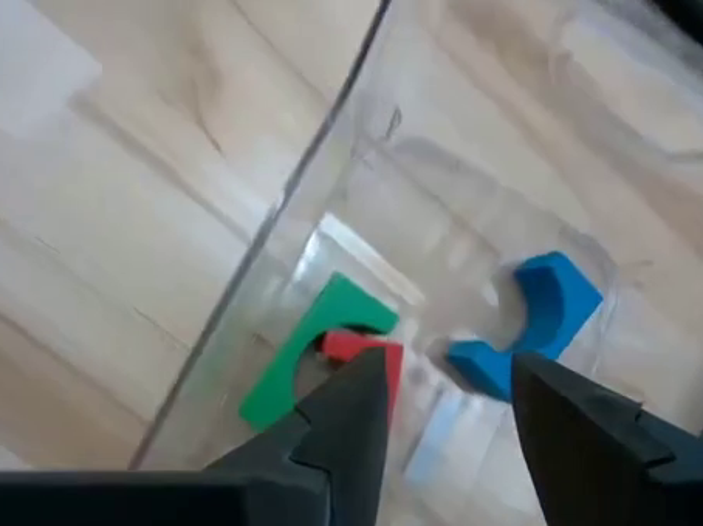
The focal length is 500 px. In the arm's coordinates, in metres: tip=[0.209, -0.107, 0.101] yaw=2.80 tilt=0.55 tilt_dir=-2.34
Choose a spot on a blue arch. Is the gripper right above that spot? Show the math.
Blue arch: pixel (542, 310)
Where the gripper would land: (370, 358)
Offset right in the picture ≈ 0.074 m
Offset up in the picture ≈ 0.021 m
Picture right, in the arm's axes = (cos(yaw), sin(yaw)) = (cos(2.80), sin(2.80)) = (-0.942, 0.335)
Picture up, in the arm's axes = (-sin(yaw), cos(yaw)) = (-0.335, -0.942)
Move = offset right × picture right + offset up × picture up = 0.074 × (-0.942, 0.335) + 0.021 × (-0.335, -0.942) = (-0.077, 0.005) m
New position = tip + move = (0.209, -0.107) + (-0.077, 0.005) = (0.132, -0.102) m
Distance to move = √((-0.077)² + 0.005²) = 0.077 m
Lined up (within 0.02 m)? 0.077 ≥ 0.02, so no
